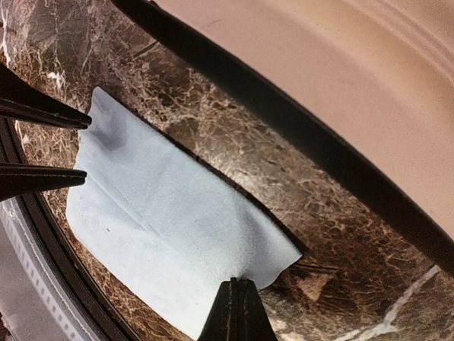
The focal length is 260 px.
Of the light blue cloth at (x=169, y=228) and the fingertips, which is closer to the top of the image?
the light blue cloth at (x=169, y=228)
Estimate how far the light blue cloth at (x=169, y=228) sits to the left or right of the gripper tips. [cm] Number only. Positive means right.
-3.2
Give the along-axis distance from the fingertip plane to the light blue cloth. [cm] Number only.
3.1
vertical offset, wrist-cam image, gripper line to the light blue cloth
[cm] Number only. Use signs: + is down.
-0.6
